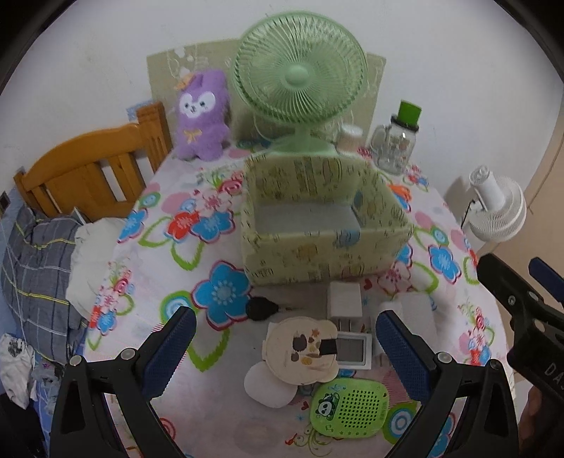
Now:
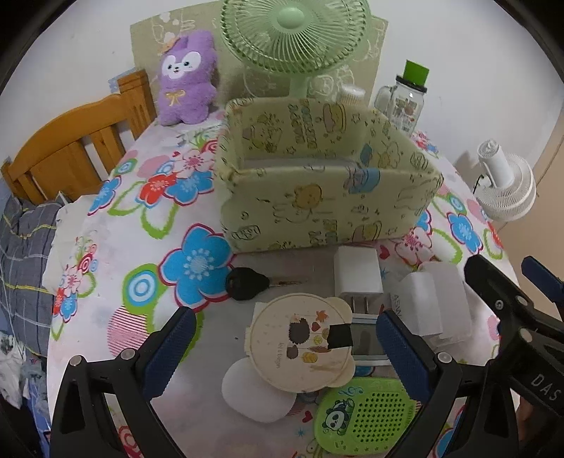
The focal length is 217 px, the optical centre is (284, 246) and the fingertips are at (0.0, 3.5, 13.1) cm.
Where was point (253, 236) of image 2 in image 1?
[268, 275]
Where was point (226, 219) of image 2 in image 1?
[249, 264]
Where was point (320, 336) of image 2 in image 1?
[314, 346]
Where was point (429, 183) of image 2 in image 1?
[401, 234]
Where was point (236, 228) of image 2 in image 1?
[255, 270]
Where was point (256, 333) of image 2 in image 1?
[270, 344]
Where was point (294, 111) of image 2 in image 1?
[299, 166]
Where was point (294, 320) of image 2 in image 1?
[296, 336]
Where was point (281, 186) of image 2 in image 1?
[289, 246]
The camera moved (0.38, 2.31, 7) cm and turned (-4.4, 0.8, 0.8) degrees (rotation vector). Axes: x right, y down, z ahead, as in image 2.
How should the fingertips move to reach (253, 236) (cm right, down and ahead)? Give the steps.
Same point in image 1: (268, 275)
Lens distortion: too large to triangulate
Depth ~ 18.5 cm
Right of the camera = (x - centre x) * depth / focal length = (253 - 284) * 18.5 / 217 = -2.6 cm
Down from the camera = (y - centre y) * depth / focal length = (236 - 246) * 18.5 / 217 = -0.9 cm
From the fingertips = (right, down, depth) - fingertips = (-2.6, -0.9, 18.5) - (0.0, 3.5, 13.1) = (-2.6, -4.4, 5.4) cm
Between the fingers? no
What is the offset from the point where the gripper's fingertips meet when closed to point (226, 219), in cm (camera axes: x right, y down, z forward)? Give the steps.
Same point in image 1: (249, 264)
Lens distortion: small
With the camera's turn undone = (249, 264) rotated by (4.4, -0.8, -0.8) degrees = (246, 248)
Disparity in y = 248 - 219 = 29 px
Pixels from centre = 248 - 246 = 2 px
Depth = (focal length * move down - pixels from centre * move ahead) / disparity = (217 * 2.31 - 2 * 7) / 29 = (501.27 - 14) / 29 = 487.27 / 29 = 16.8 cm
Right of the camera = (x - centre x) * depth / focal length = (226 - 284) * 16.8 / 217 = -4.5 cm
Down from the camera = (y - centre y) * depth / focal length = (219 - 246) * 16.8 / 217 = -2.1 cm
From the fingertips = (right, down, depth) - fingertips = (-4.5, -2.1, 16.8) - (0.0, 3.5, 13.1) = (-4.5, -5.6, 3.7) cm
Between the fingers? no
